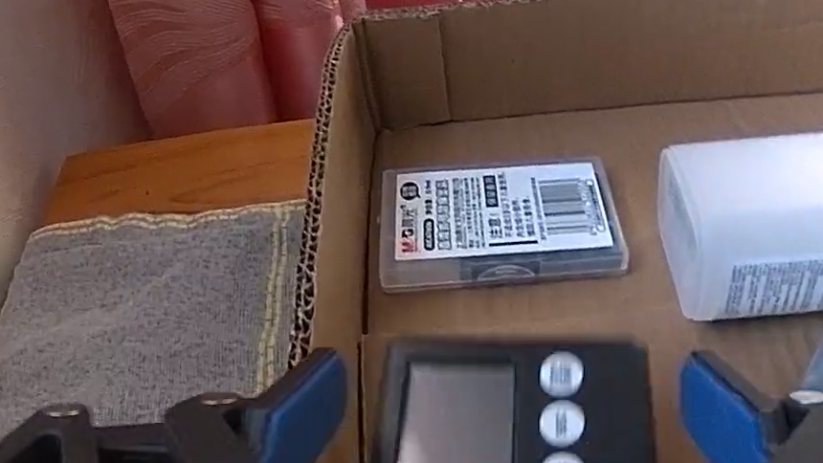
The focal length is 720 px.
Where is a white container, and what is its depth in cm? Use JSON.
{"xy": [796, 221], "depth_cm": 21.1}
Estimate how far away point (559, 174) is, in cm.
27.6
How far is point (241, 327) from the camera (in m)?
0.25
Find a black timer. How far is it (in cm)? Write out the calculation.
Location: (493, 433)
Edges: (376, 432), (654, 434)
Size in pixels = √((654 - 376)² + (434 - 432)²) = 278 px
True size ≈ 5.5 cm
Depth = focal length · true size / size in pixels = 720 · 5.5 / 278 = 14.2 cm
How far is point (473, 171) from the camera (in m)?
0.28
